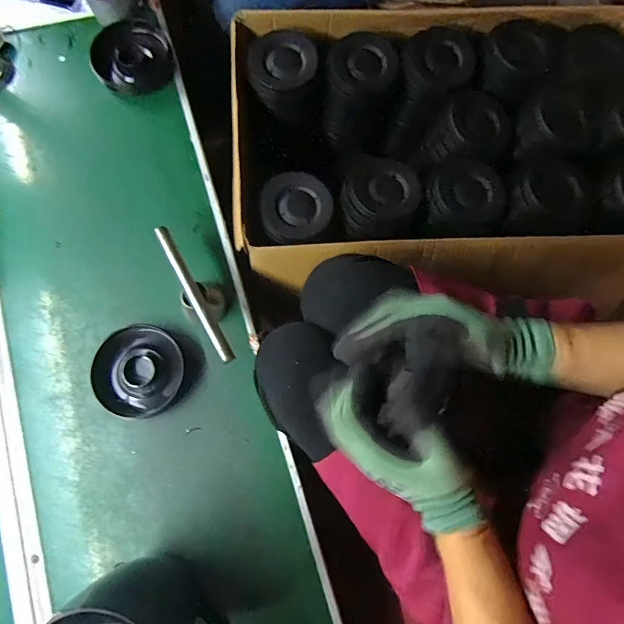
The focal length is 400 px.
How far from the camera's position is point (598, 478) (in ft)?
0.91

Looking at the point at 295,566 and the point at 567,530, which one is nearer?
the point at 567,530

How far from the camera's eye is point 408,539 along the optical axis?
0.46m

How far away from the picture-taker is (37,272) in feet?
1.92

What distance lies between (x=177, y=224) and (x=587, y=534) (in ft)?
1.90

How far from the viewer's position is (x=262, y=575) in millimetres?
512

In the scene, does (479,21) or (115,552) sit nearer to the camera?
(115,552)

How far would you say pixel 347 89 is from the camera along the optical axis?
2.170 ft

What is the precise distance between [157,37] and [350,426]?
2.236 feet

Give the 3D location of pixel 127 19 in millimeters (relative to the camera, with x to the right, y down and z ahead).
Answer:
(-294, -466, 637)

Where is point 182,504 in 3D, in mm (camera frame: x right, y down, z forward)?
(-168, 250, 519)

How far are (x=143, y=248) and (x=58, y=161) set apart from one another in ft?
0.68

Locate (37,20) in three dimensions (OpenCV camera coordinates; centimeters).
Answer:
(-45.5, -48.4, 66.5)

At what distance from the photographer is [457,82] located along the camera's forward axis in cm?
64.6

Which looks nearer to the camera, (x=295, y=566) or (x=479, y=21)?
(x=295, y=566)

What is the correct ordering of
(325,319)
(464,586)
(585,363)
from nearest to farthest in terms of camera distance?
(464,586)
(585,363)
(325,319)

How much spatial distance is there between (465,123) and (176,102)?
46.2 cm

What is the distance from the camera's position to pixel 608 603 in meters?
0.20

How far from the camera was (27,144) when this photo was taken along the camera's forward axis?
63.5cm

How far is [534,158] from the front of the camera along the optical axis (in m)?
0.62

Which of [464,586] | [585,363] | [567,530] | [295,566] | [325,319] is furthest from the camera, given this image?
[295,566]

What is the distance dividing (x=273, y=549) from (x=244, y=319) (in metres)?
0.31

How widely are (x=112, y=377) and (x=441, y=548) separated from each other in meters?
0.44
